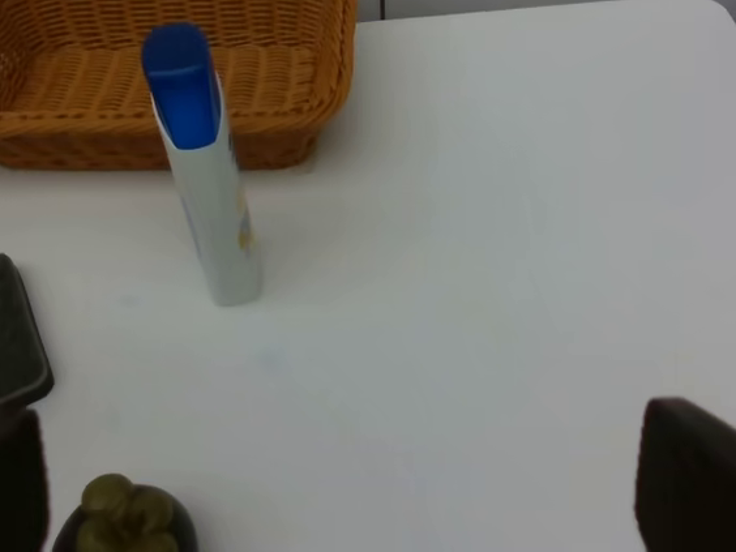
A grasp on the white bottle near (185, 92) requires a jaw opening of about 3 cm.
